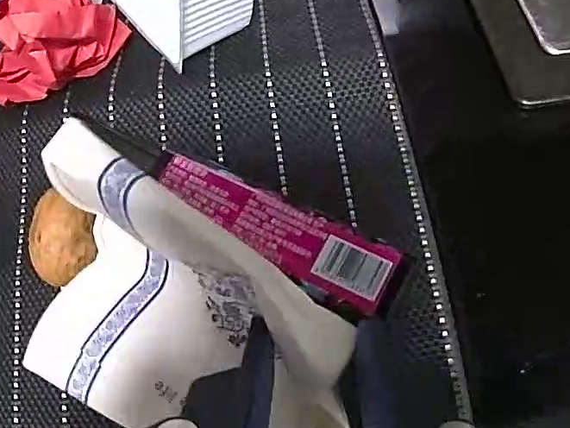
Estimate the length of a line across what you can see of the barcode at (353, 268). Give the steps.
Actual size ≈ 1.8 cm
Opposite edges: (321, 252), (384, 283)
Size in pixels = √((384 − 321)² + (283 − 252)²) = 70 px
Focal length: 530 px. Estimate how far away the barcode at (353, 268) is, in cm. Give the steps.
Depth = focal length × actual size / size in pixels = 530 × 1.8 / 70 = 13.6 cm
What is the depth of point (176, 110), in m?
0.188
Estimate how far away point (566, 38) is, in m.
0.172
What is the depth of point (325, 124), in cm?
17.9
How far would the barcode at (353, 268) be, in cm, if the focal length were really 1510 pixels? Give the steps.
Depth = focal length × actual size / size in pixels = 1510 × 1.8 / 70 = 38.8 cm
